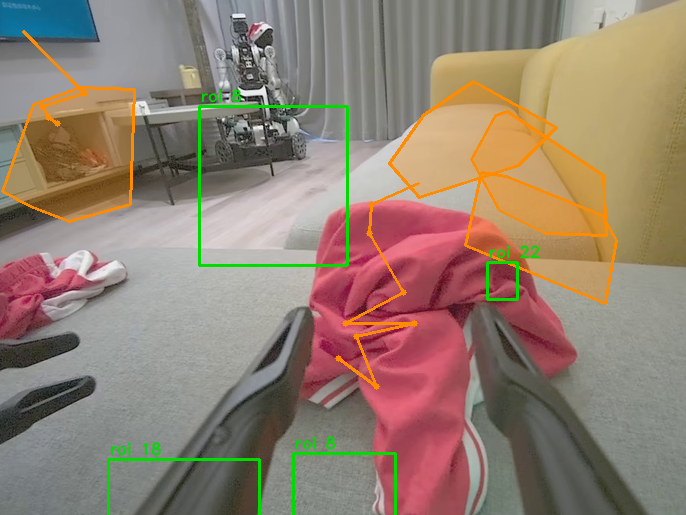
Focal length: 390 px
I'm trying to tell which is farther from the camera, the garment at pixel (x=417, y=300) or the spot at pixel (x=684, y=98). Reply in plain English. Seen from the camera, of the garment at pixel (x=417, y=300) and the spot at pixel (x=684, y=98) the further one is the spot at pixel (x=684, y=98).
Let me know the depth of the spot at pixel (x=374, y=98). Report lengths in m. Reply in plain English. Along the camera's viewing axis, the spot at pixel (x=374, y=98) is 3.58 meters out.
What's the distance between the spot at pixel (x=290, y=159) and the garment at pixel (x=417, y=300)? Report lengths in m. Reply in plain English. Straight-line distance, the spot at pixel (x=290, y=159) to the garment at pixel (x=417, y=300): 2.95 meters.
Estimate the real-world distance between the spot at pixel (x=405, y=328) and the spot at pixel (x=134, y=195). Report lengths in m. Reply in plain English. The spot at pixel (x=134, y=195) lies at a distance from the spot at pixel (x=405, y=328) of about 2.64 meters.
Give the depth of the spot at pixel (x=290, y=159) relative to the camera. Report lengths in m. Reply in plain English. From the lens, the spot at pixel (x=290, y=159) is about 3.03 meters away.
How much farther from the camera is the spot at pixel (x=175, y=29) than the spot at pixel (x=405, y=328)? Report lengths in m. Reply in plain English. The range offset of the spot at pixel (x=175, y=29) beyond the spot at pixel (x=405, y=328) is 2.92 meters.
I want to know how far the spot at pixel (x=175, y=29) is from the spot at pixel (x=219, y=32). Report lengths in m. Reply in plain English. The distance of the spot at pixel (x=175, y=29) from the spot at pixel (x=219, y=32) is about 0.40 meters.
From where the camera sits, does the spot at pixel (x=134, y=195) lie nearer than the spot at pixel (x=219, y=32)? yes
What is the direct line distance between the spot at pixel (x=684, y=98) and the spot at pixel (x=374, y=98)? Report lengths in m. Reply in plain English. The actual distance between the spot at pixel (x=684, y=98) and the spot at pixel (x=374, y=98) is close to 3.41 meters.
